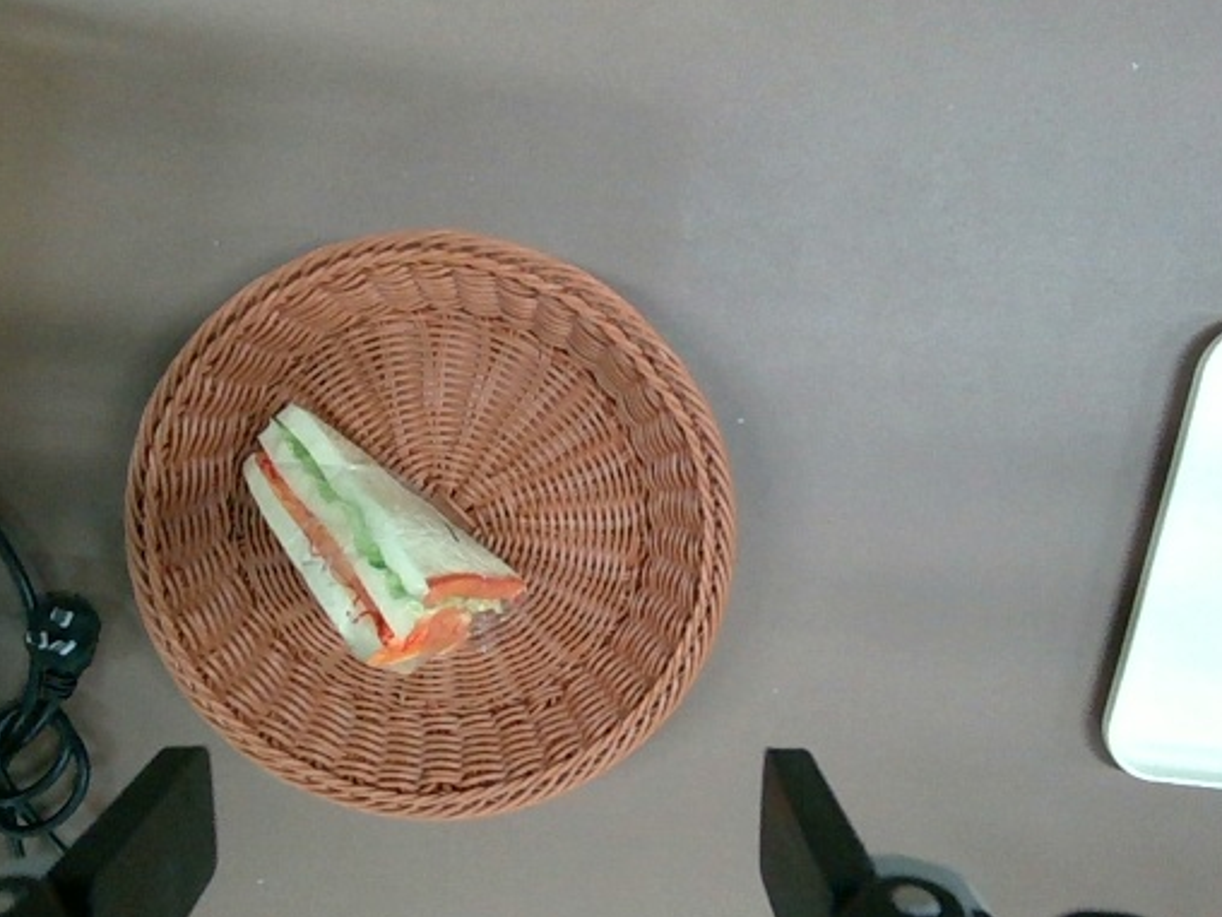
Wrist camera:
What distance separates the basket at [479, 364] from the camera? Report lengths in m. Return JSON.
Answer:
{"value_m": 0.472}
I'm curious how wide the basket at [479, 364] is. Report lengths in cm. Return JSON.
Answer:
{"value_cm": 29.2}
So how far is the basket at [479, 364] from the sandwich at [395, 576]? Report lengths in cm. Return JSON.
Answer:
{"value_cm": 12.9}
